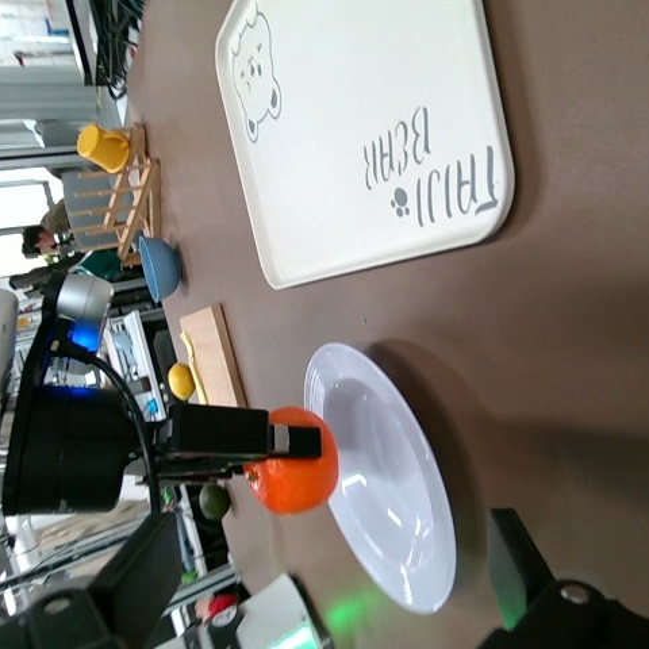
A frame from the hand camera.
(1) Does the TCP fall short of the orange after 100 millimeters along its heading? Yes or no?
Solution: yes
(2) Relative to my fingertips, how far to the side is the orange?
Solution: 52 millimeters left
